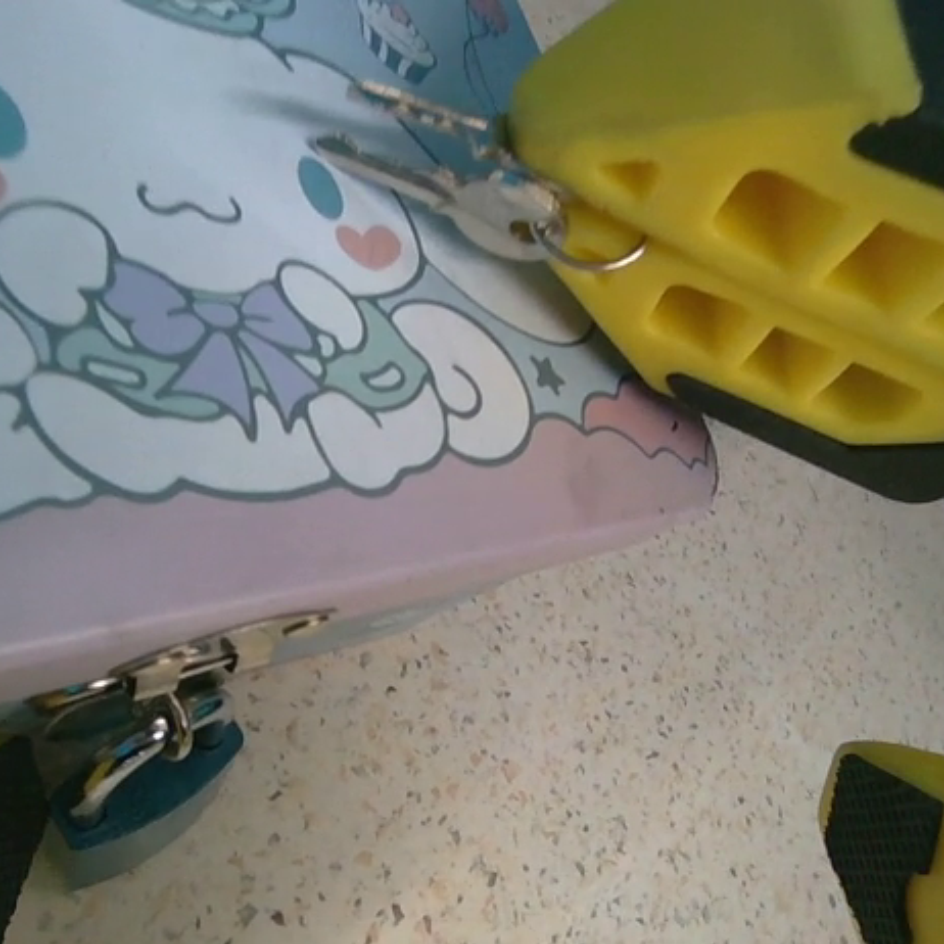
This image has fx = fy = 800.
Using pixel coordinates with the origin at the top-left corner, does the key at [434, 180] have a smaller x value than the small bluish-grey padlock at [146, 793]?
No
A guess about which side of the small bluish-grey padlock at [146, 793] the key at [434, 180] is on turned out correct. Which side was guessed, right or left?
Right
